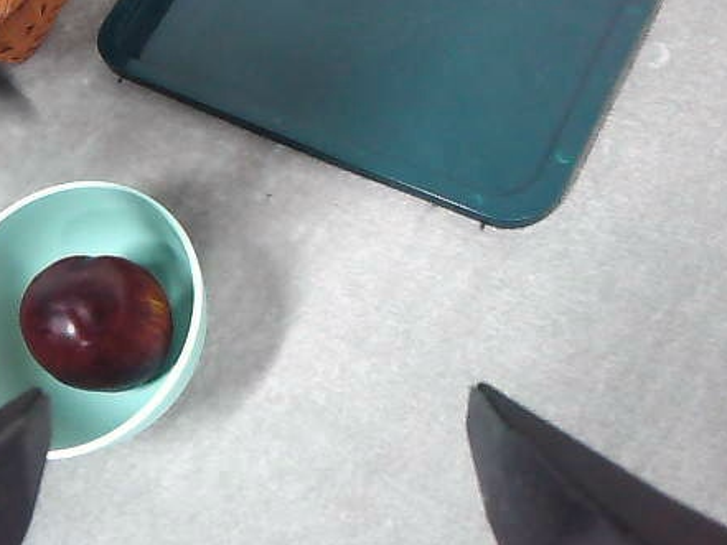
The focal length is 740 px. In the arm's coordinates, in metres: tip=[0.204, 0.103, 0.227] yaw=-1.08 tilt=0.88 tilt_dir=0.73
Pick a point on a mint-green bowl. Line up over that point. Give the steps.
Mint-green bowl: pixel (78, 218)
Going straight down, the gripper lands at: (396, 532)
Error right in the image ~ -0.137 m
Error up in the image ~ 0.137 m
Image right, in the arm's axes = (cos(yaw), sin(yaw)) = (cos(-1.08), sin(-1.08)) = (0.471, -0.882)
Image up, in the arm's axes = (-sin(yaw), cos(yaw)) = (0.882, 0.471)
Move = error right * image right + error up * image up = -0.137 * (0.471, -0.882) + 0.137 * (0.882, 0.471) = (0.056, 0.185) m
New position = tip + move = (0.204, 0.103) + (0.056, 0.185) = (0.260, 0.288) m
Distance to move = sqrt(0.056**2 + 0.185**2) = 0.193 m
Lined up before moving (within 0.02 m)? 0.193 >= 0.02, so no
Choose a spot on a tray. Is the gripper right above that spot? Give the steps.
Tray: pixel (431, 45)
Going straight down, the gripper lands at: (396, 532)
Error right in the image ~ 0.036 m
Error up in the image ~ 0.231 m
Image right, in the arm's axes = (cos(yaw), sin(yaw)) = (cos(-1.08), sin(-1.08)) = (0.471, -0.882)
Image up, in the arm's axes = (-sin(yaw), cos(yaw)) = (0.882, 0.471)
Move = error right * image right + error up * image up = 0.036 * (0.471, -0.882) + 0.231 * (0.882, 0.471) = (0.221, 0.077) m
New position = tip + move = (0.204, 0.103) + (0.221, 0.077) = (0.425, 0.180) m
Distance to move = sqrt(0.221**2 + 0.077**2) = 0.234 m
Lined up (within 0.02 m)? 0.234 >= 0.02, so no
